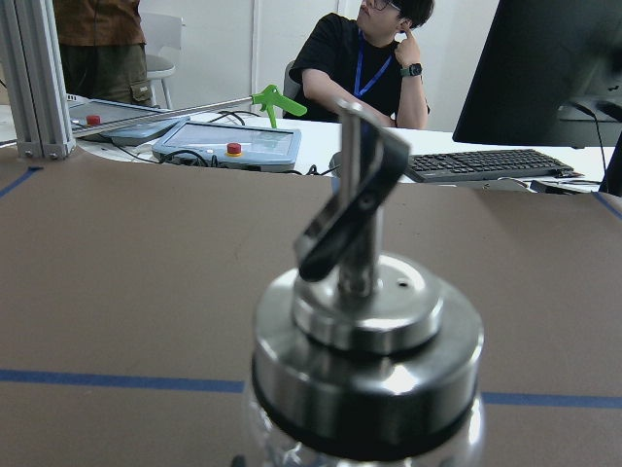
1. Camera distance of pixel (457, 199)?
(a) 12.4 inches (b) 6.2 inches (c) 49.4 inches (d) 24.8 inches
d
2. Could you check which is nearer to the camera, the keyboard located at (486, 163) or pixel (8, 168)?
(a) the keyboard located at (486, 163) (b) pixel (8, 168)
b
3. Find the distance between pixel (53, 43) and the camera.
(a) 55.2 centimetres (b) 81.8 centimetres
a
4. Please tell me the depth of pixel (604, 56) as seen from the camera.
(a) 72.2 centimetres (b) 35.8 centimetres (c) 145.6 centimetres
a
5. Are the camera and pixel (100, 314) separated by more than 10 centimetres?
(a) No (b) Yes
b
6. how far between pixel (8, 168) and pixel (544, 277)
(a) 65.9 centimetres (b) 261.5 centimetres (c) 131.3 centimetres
a
